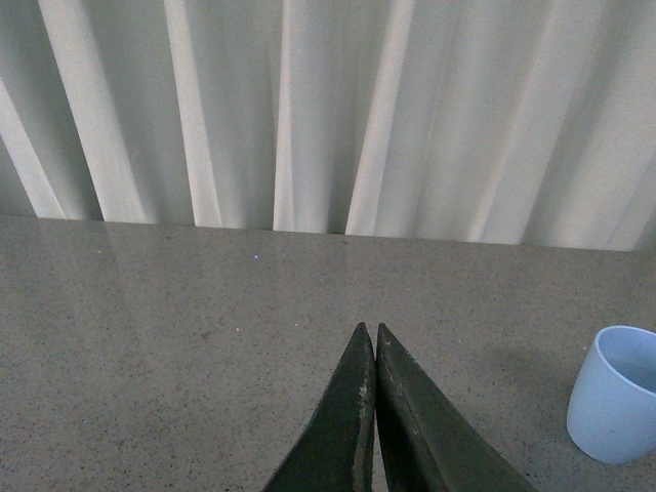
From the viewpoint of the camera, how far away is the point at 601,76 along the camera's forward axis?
535 mm

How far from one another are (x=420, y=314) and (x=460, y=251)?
0.184 metres

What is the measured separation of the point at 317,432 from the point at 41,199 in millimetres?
774

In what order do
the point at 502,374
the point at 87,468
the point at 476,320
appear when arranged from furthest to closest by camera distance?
the point at 476,320
the point at 502,374
the point at 87,468

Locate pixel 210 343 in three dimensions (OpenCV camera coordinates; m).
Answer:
(-0.131, 0.103, 0.459)

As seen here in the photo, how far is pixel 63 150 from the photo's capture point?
63.5cm

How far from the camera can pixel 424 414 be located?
0.069 meters

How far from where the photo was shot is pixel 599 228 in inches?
25.26

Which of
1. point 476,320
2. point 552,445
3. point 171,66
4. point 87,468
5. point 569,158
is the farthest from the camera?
point 569,158

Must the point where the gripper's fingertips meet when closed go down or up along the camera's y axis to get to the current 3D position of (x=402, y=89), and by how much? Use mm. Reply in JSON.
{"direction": "up", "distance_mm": 235}

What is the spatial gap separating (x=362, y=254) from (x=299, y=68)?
278mm

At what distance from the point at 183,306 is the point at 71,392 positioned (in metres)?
0.151

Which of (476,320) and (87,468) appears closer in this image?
(87,468)

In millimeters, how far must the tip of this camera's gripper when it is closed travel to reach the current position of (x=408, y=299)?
450

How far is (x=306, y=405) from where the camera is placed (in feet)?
1.292

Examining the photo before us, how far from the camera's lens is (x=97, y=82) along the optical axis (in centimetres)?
54.0

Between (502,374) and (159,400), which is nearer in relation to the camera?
(159,400)

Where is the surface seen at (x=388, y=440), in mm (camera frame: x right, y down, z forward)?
(12, 37, 80)

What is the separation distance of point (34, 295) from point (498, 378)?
572 mm

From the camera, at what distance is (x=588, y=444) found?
348mm

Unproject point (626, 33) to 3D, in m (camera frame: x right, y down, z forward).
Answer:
(0.369, -0.270, 0.501)

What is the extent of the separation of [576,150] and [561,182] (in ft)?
0.177

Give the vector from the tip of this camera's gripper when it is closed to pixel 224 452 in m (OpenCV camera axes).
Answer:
(-0.097, 0.151, 0.249)

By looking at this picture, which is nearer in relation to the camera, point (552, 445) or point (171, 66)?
point (552, 445)

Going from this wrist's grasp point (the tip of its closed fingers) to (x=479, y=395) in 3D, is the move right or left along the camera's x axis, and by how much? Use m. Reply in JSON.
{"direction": "right", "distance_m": 0.144}

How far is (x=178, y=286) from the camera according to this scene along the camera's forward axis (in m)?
0.547

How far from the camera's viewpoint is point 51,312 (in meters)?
0.496
